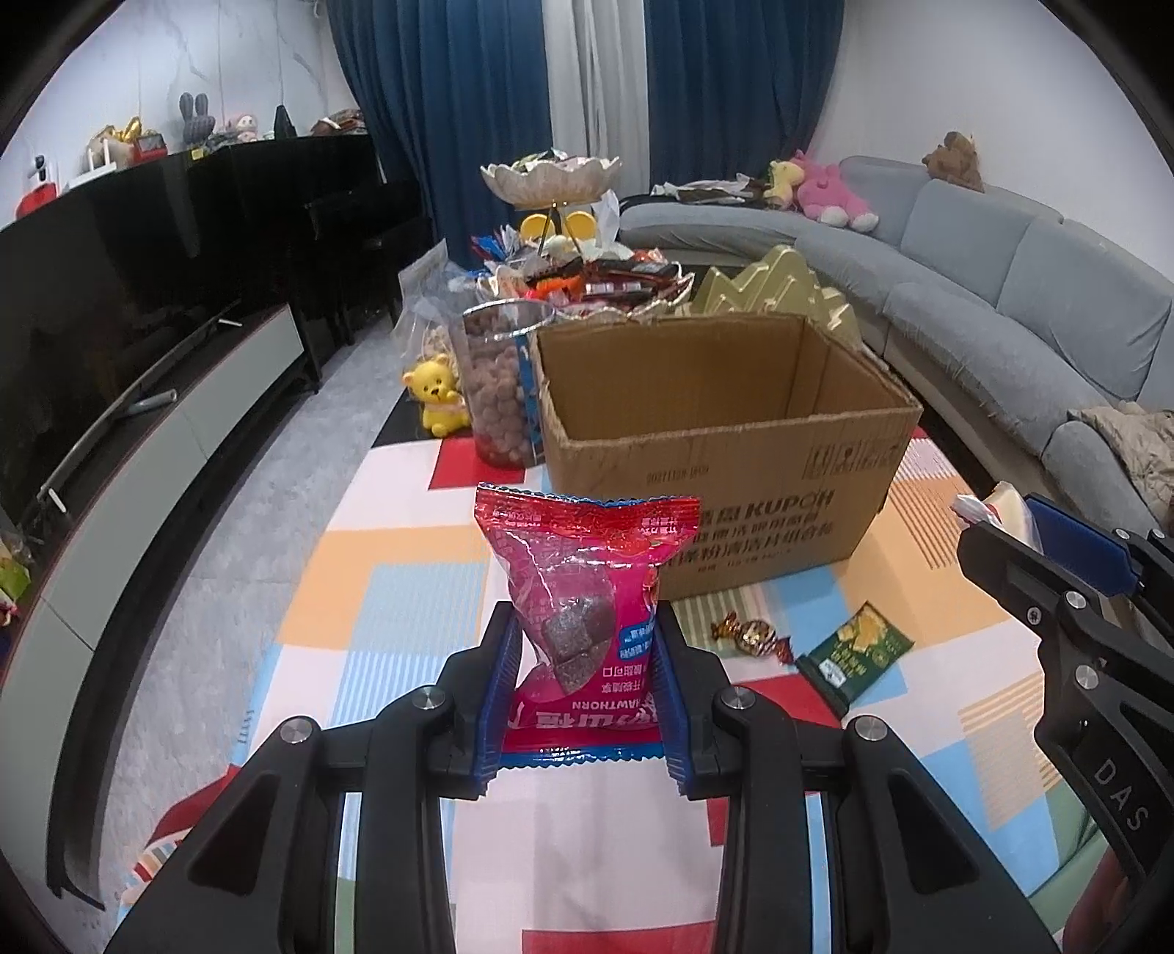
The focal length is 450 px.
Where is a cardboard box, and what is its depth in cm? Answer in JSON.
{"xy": [789, 432], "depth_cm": 21.4}
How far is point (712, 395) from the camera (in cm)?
36.5
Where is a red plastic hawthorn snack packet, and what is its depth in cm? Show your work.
Position in the image: (580, 561)
Edges: (573, 729), (587, 500)
Size in the image = √((587 − 573)² + (729 − 500)²) = 229 px
Actual size ≈ 5.4 cm
Depth = focal length × actual size ÷ size in the image = 450 × 5.4 ÷ 229 = 10.6 cm
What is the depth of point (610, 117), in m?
1.835
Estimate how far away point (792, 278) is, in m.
0.364
